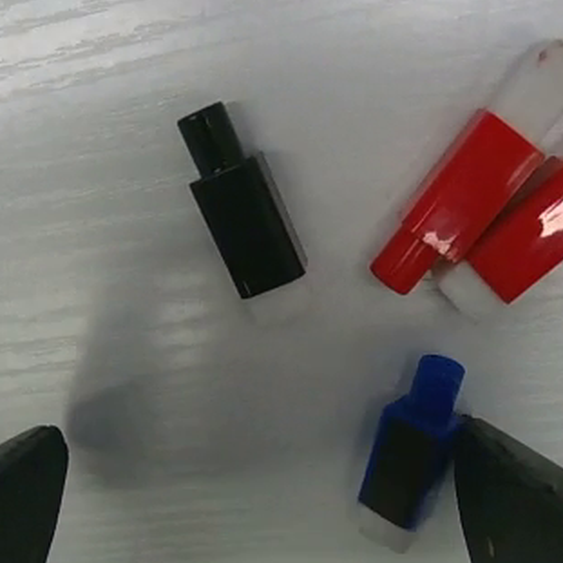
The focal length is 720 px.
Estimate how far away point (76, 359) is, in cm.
14.8
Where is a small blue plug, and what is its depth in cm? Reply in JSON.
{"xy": [417, 429], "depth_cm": 13.4}
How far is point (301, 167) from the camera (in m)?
0.131
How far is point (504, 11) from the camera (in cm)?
11.9
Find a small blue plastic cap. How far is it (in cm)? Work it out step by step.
Position in the image: (437, 379)
Opposite edges: (426, 419), (445, 356)
Size in the image = √((445 − 426)² + (419 − 356)²) = 66 px
Physical size ≈ 1.3 cm
Distance from the camera = focal length × physical size ÷ size in the image = 720 × 1.3 ÷ 66 = 14.2 cm
